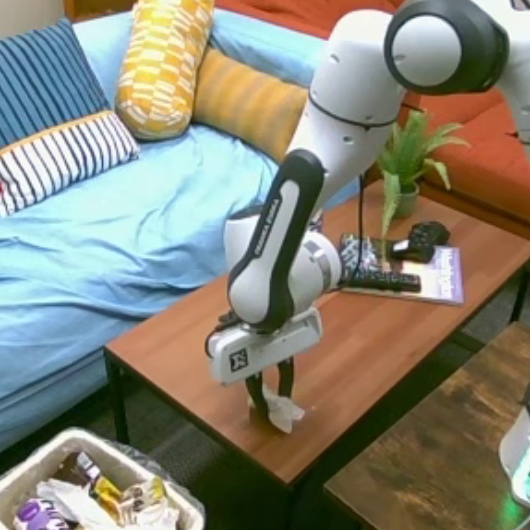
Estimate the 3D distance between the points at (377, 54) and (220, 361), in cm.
49.9
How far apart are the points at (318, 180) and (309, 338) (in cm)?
37.8
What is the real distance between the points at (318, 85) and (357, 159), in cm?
10.0
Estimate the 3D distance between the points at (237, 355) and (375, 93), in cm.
45.7
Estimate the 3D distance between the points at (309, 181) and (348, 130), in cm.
7.5
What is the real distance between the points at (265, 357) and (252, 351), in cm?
2.8
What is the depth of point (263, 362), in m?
1.135
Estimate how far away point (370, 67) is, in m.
0.825
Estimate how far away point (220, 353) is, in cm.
108.5
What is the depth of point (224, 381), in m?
1.101
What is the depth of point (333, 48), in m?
0.854
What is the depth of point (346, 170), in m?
0.882
